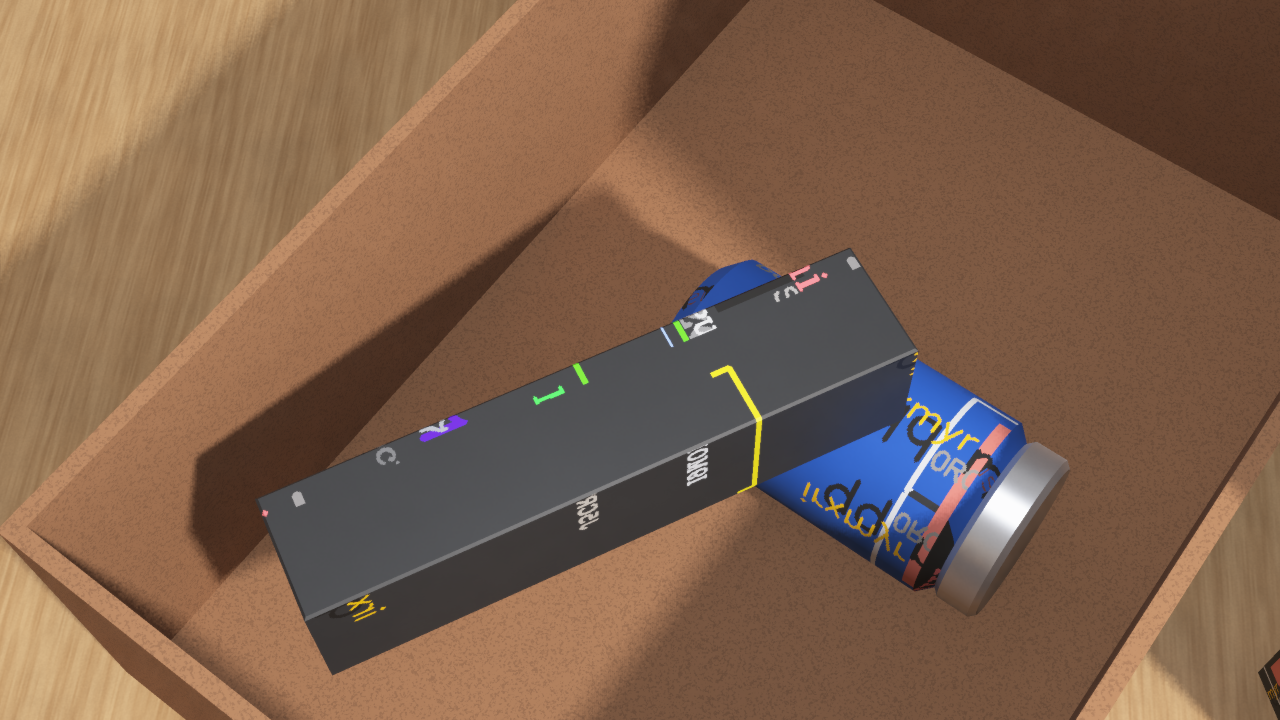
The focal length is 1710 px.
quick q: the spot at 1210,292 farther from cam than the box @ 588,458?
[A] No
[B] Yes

[B]

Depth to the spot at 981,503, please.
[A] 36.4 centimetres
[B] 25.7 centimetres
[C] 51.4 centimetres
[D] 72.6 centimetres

[C]

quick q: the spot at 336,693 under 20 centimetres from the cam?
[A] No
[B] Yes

[A]

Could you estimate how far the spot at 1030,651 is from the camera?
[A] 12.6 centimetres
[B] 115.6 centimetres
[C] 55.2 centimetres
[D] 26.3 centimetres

[C]

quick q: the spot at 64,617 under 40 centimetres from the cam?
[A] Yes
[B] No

[B]

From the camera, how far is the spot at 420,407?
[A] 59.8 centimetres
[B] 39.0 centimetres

[A]

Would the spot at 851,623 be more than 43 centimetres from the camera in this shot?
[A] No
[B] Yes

[B]

